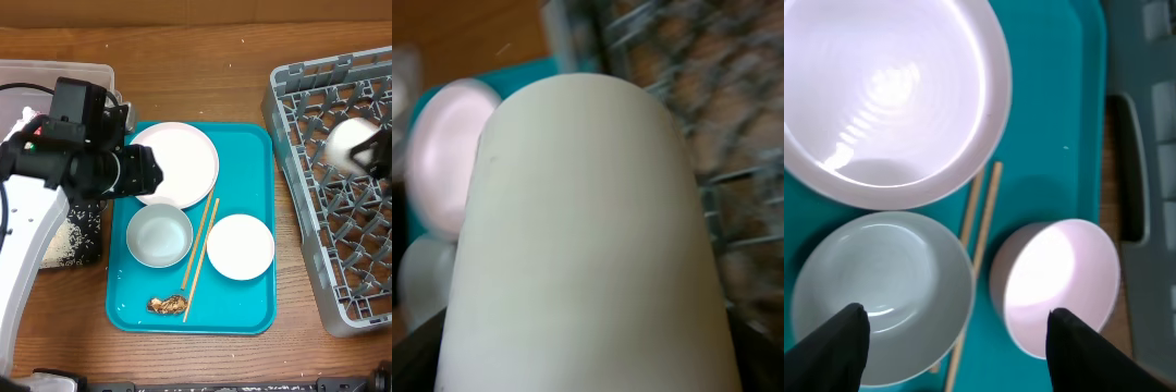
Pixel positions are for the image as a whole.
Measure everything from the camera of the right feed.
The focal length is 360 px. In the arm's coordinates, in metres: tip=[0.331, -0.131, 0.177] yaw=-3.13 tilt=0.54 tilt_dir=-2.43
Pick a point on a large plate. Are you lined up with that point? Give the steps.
Large plate: pixel (871, 98)
Where the gripper would land: (859, 220)
Gap right in the image ≈ 0.013 m
Gap up in the image ≈ 0.085 m
Image right, in the arm's axes = (cos(yaw), sin(yaw)) = (cos(-3.13), sin(-3.13)) = (-1.000, -0.012)
Image up, in the arm's axes = (-sin(yaw), cos(yaw)) = (0.012, -1.000)
Move = gap right * image right + gap up * image up = 0.013 * (-1.000, -0.012) + 0.085 * (0.012, -1.000) = (-0.012, -0.085) m
New position = tip + move = (0.331, -0.131) + (-0.012, -0.085) = (0.319, -0.216) m
Length of the move = sqrt((-0.012)^2 + (-0.085)^2) = 0.086 m
Lined up (within 0.02 m)? 0.086 >= 0.02, so no
